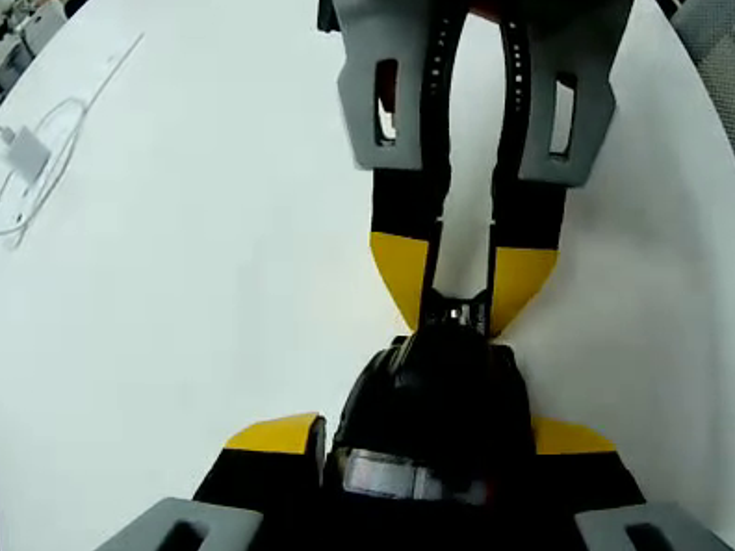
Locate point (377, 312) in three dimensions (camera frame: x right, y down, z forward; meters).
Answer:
(0.004, 0.016, 0.173)

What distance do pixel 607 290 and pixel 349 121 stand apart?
0.424 ft

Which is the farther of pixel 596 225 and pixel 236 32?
pixel 236 32

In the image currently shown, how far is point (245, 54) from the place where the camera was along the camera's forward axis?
0.28 meters

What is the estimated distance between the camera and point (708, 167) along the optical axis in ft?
0.51

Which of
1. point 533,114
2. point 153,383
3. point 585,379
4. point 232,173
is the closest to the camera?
point 533,114

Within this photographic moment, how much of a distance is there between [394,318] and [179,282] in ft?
0.41

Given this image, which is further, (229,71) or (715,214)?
(229,71)

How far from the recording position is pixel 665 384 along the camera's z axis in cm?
12.8

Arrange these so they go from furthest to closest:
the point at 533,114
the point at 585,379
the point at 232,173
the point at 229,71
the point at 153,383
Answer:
the point at 229,71 > the point at 232,173 > the point at 153,383 > the point at 585,379 > the point at 533,114

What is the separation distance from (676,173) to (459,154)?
0.408 feet

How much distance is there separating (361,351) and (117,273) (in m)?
0.17

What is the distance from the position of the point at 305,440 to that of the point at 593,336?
122 mm

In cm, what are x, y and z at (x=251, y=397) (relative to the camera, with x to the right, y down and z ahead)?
(-5.5, 5.7, 17.1)

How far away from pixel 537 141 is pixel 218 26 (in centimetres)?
37.1

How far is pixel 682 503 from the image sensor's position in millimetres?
106

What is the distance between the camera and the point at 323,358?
171mm

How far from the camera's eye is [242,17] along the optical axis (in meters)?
0.32

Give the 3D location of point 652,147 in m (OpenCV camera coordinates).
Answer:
(0.157, -0.070, 0.168)

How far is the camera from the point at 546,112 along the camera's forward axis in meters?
0.10

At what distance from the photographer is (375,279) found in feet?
0.59

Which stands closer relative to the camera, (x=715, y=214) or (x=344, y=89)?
(x=344, y=89)

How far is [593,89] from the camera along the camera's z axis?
0.288 feet
